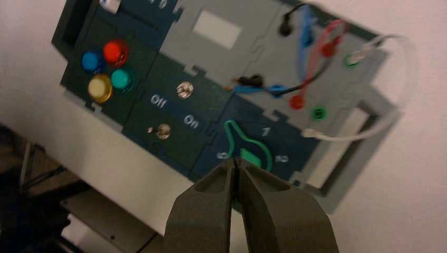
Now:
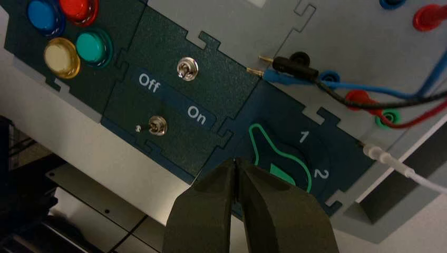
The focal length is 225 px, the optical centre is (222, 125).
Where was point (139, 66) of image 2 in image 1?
[152, 90]
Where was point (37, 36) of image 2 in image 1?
[84, 75]
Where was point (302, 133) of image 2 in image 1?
[264, 129]
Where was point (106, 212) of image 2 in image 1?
[112, 238]
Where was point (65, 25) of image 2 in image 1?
[105, 66]
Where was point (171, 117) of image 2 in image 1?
[173, 124]
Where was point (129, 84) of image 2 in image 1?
[144, 103]
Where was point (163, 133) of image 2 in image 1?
[167, 136]
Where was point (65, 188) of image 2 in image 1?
[76, 214]
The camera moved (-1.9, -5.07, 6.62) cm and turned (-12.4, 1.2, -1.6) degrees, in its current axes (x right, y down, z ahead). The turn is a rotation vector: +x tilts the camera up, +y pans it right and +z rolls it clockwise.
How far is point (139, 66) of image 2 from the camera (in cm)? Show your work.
Match in image 1: (152, 90)
Lens distortion: small
With the camera's turn undone = (152, 90) rotated by (12.4, -1.2, 1.6) degrees = (144, 35)
Disparity in y = 35 - 66 = -31 px
Pixels from centre = 35 - 125 = -90 px
Depth = (focal length · move down - pixels from centre · move ahead) / disparity = (225 · (-5.07) - (-90) · 6.62) / (-31) = (-1140.75 - (-595.8)) / (-31) = -544.95 / (-31) = 17.6 cm
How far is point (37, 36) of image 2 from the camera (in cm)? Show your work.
Match in image 1: (84, 75)
Lens distortion: small
With the camera's turn undone = (84, 75) rotated by (12.4, -1.2, 1.6) degrees = (68, 15)
Disparity in x = 68 - 37 = 31 px
Pixels from centre = 68 - 222 = -154 px
Depth = (focal length · move right - pixels from centre · move ahead) / disparity = (225 · (-1.9) - (-154) · 6.62) / 31 = (-427.5 - (-1019.48)) / 31 = 591.98 / 31 = 19.1 cm
